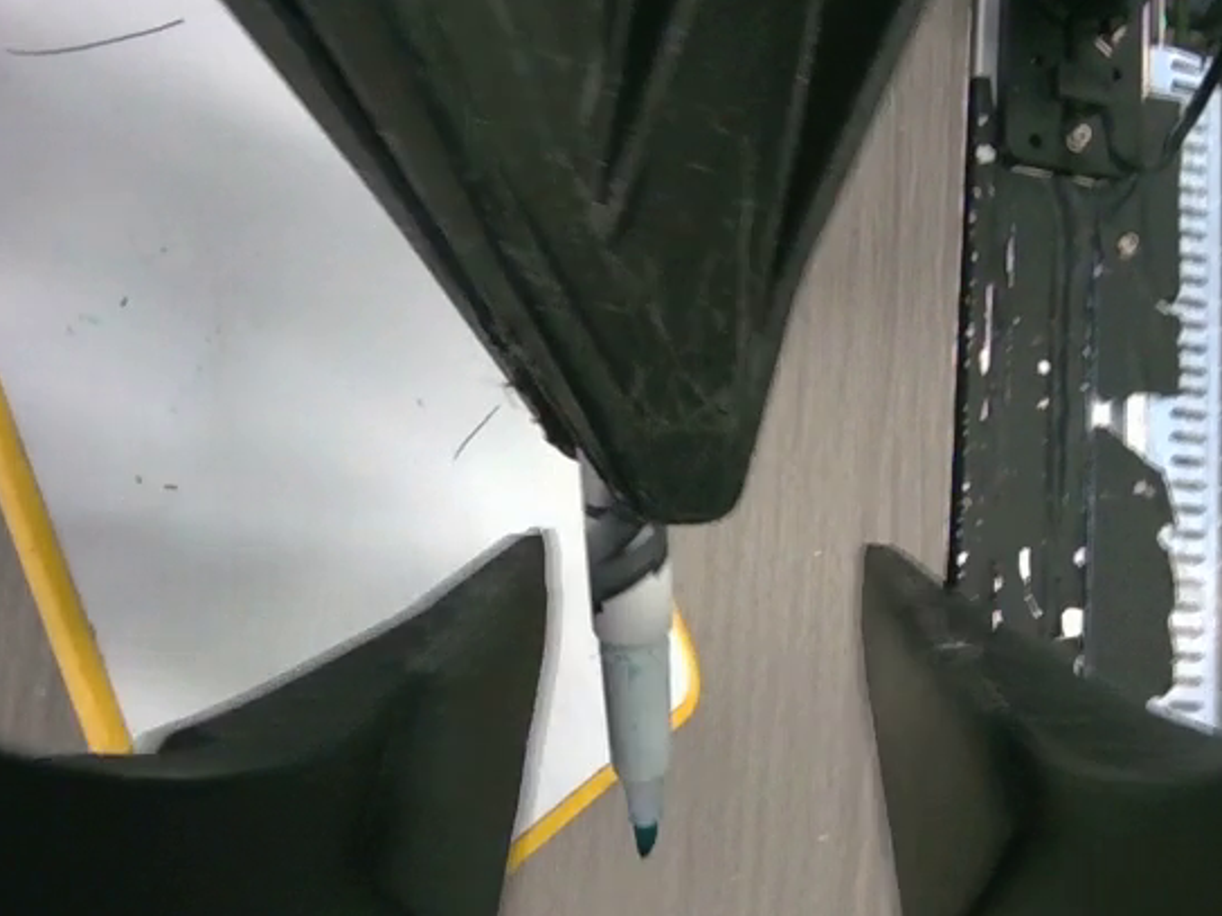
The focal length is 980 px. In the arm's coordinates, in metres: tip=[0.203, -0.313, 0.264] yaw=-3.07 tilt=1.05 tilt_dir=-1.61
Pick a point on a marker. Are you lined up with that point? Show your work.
Marker: pixel (629, 557)
Spot straight below the gripper: (602, 589)
Error right in the image ≈ -0.014 m (measured parallel to the ground, though from here the point appears right of the landing spot)
Error up in the image ≈ -0.002 m
Image right, in the arm's axes = (cos(yaw), sin(yaw)) = (cos(-3.07), sin(-3.07)) = (-0.997, -0.072)
Image up, in the arm's axes = (-sin(yaw), cos(yaw)) = (0.072, -0.997)
Move = error right * image right + error up * image up = -0.014 * (-0.997, -0.072) + (-0.002) * (0.072, -0.997) = (0.014, 0.003) m
Target = tip + move = (0.203, -0.313) + (0.014, 0.003) = (0.217, -0.310) m
Length of the move = sqrt(0.014^2 + 0.003^2) = 0.014 m
Lined up (within 0.02 m)? 0.014 < 0.02, so yes
